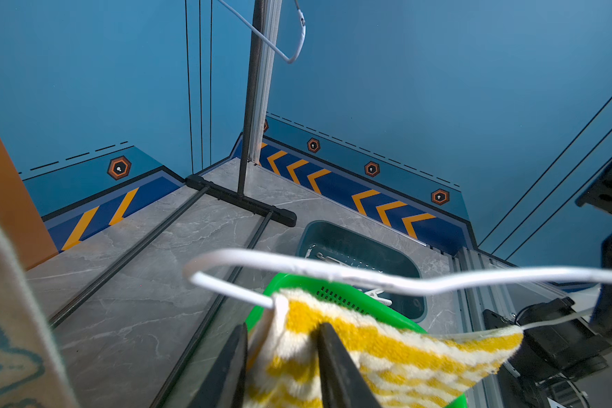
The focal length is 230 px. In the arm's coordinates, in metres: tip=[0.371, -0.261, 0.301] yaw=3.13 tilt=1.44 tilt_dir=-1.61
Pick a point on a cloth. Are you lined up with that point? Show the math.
Cloth: at (418, 370)
Where the gripper would land if it went straight down: (285, 336)
Error right in the picture ~ 0.067 m
Error up in the picture ~ 0.000 m
Picture right, in the arm's axes = (cos(yaw), sin(yaw)) = (cos(3.13), sin(3.13)) = (-1.000, 0.012)
Picture up, in the arm's axes = (-sin(yaw), cos(yaw)) = (-0.012, -1.000)
Move = error right * picture right + error up * picture up = 0.067 * (-1.000, 0.012) + 0.000 * (-0.012, -1.000) = (-0.067, 0.001) m
New position = tip + move = (0.371, -0.261) + (-0.067, 0.001) = (0.304, -0.260) m
Distance to move = sqrt((-0.067)**2 + 0.001**2) = 0.067 m
Lined up (within 0.02 m)? 0.067 >= 0.02, so no
